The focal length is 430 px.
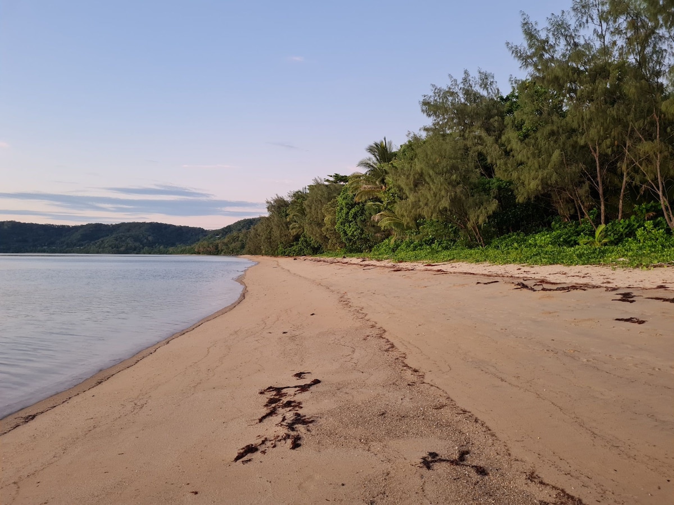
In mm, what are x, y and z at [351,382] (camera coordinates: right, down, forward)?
(141, 1235, 4098)

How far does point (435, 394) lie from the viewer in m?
3.58

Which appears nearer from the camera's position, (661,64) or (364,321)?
(364,321)

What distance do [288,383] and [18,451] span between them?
217cm

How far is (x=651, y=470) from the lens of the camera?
89.4 inches

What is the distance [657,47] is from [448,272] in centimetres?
1053

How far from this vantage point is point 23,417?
13.5 feet

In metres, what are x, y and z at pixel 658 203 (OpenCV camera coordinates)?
(12.18, -1.86, 16.34)

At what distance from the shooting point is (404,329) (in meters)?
6.24

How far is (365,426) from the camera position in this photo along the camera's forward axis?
10.0ft

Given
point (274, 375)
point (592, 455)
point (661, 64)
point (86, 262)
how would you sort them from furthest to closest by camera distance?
point (86, 262)
point (661, 64)
point (274, 375)
point (592, 455)

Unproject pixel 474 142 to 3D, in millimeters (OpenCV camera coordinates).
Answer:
(7214, -5774, 22578)

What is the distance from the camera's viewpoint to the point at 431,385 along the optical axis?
382 cm

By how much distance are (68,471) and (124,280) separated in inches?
950

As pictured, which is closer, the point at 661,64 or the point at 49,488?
the point at 49,488

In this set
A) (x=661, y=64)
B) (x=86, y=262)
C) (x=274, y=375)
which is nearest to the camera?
(x=274, y=375)

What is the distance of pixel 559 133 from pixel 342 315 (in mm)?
14003

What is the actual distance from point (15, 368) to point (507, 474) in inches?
253

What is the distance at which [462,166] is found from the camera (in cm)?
2061

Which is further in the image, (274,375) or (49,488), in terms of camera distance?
(274,375)

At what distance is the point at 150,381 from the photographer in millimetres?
4941

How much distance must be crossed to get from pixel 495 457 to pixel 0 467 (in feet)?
10.8

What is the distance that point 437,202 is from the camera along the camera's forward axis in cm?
2052
